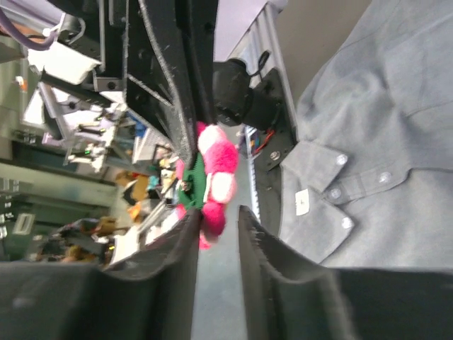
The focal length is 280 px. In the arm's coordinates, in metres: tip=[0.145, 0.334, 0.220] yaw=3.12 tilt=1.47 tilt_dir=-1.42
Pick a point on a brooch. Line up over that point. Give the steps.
Brooch: at (216, 170)
Where the gripper would land: (413, 254)
Gap right in the picture ≈ 0.023 m (as if seen from straight overhead; perspective puts the point's pixel left of the landing spot)
Gap up in the picture ≈ 0.009 m
Picture right, in the arm's axes = (cos(yaw), sin(yaw)) = (cos(3.12), sin(3.12)) = (-1.000, 0.022)
Picture up, in the arm's axes = (-sin(yaw), cos(yaw)) = (-0.022, -1.000)
Move = gap right * picture right + gap up * picture up = 0.023 * (-1.000, 0.022) + 0.009 * (-0.022, -1.000) = (-0.023, -0.008) m
Goal = tip + move = (0.145, 0.334) + (-0.023, -0.008) = (0.122, 0.326) m
Distance to move = sqrt((-0.023)^2 + (-0.008)^2) = 0.024 m
Already lined up (within 0.02 m)? 0.024 >= 0.02, so no
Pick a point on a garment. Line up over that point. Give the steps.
Garment: at (375, 142)
Where the gripper would land: (413, 254)
Gap right in the picture ≈ -0.004 m
Gap up in the picture ≈ 0.126 m
Picture right, in the arm's axes = (cos(yaw), sin(yaw)) = (cos(3.12), sin(3.12)) = (-1.000, 0.022)
Picture up, in the arm's axes = (-sin(yaw), cos(yaw)) = (-0.022, -1.000)
Move = gap right * picture right + gap up * picture up = -0.004 * (-1.000, 0.022) + 0.126 * (-0.022, -1.000) = (0.001, -0.126) m
Goal = tip + move = (0.145, 0.334) + (0.001, -0.126) = (0.146, 0.208) m
Distance to move = sqrt(0.001^2 + (-0.126)^2) = 0.126 m
Already lined up (within 0.02 m)? 0.126 >= 0.02, so no
